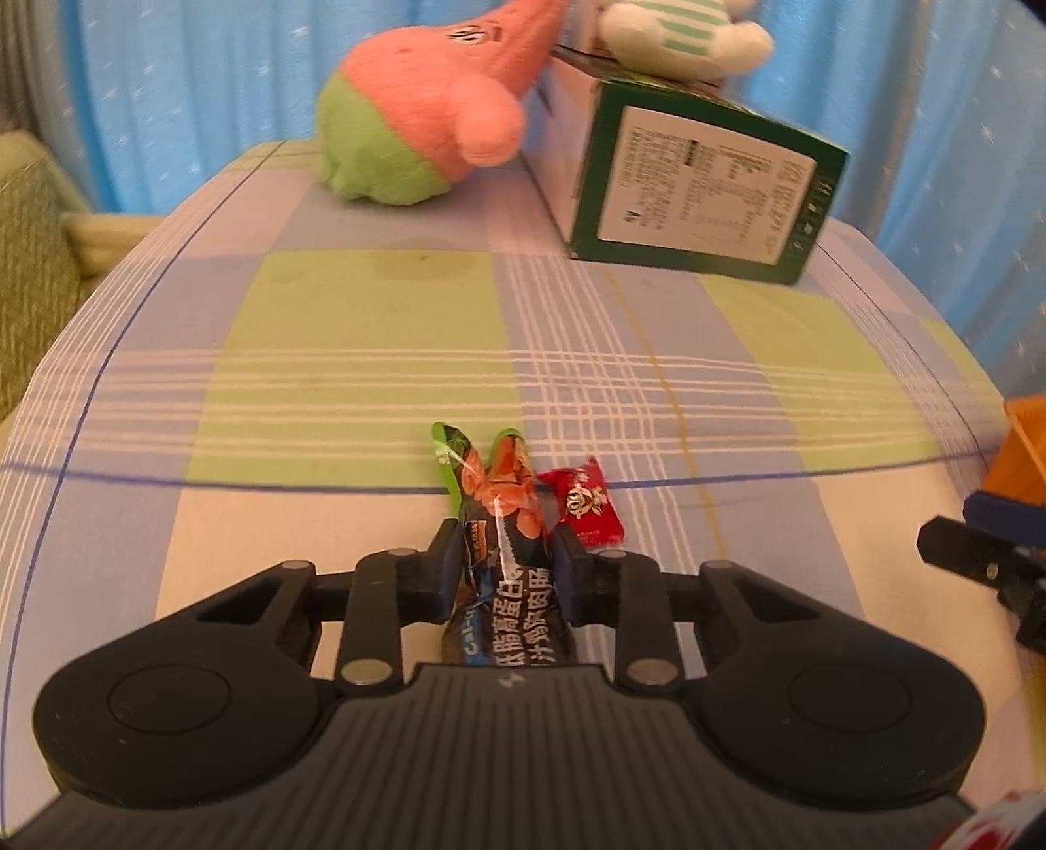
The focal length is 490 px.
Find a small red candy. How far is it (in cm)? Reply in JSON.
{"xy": [582, 497], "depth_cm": 16.6}
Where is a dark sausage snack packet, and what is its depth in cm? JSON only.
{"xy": [506, 621], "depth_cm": 12.7}
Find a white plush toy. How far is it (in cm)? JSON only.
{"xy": [673, 39], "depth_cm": 22.5}
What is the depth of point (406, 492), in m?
0.187
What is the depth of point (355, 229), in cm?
31.3
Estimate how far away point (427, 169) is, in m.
0.307
